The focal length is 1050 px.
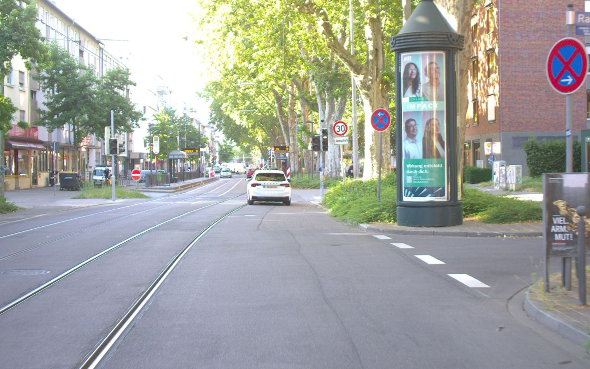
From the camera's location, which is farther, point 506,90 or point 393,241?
point 506,90

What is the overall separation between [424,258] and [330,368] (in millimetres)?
9029

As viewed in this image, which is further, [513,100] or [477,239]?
[513,100]

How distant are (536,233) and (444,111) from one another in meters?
3.71

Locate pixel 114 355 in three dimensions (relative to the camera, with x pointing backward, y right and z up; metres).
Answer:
(-8.42, -1.43, -1.39)

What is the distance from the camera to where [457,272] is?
14.5 m

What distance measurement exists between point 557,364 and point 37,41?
34779mm

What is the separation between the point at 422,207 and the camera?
24.1 metres

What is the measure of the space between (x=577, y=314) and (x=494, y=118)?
213 feet

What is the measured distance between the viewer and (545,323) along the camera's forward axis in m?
9.76

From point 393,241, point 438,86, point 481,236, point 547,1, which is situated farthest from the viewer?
point 547,1

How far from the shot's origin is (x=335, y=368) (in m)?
7.61

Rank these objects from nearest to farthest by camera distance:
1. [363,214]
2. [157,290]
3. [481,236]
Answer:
[157,290]
[481,236]
[363,214]

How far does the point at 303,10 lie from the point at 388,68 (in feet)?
15.3

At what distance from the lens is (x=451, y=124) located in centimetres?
2389

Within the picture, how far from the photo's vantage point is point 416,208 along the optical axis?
24128 mm

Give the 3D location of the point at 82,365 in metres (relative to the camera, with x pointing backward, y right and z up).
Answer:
(-8.04, -1.61, -1.40)

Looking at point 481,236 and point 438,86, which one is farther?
point 438,86

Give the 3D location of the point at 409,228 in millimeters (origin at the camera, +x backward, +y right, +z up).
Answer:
(-23791, 2636, -1065)

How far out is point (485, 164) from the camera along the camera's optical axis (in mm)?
70097

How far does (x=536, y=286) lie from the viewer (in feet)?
42.7

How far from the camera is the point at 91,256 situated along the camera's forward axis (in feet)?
58.9

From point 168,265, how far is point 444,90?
9973mm
